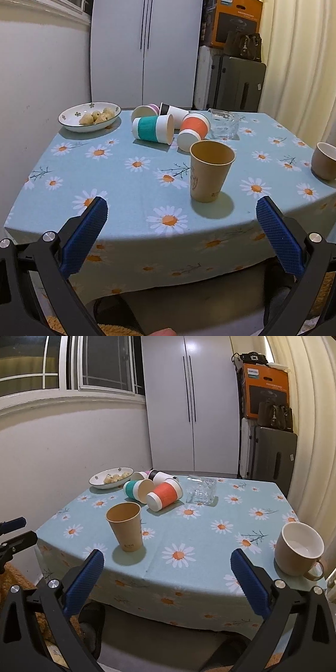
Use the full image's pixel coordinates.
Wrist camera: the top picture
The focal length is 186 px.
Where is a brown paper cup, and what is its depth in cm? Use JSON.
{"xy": [210, 171], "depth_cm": 26.1}
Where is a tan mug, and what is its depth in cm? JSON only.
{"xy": [328, 160], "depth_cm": 34.1}
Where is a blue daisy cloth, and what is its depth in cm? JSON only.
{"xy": [128, 186], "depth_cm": 32.0}
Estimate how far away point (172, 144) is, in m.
0.464
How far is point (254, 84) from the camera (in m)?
1.329
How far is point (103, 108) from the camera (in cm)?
58.7
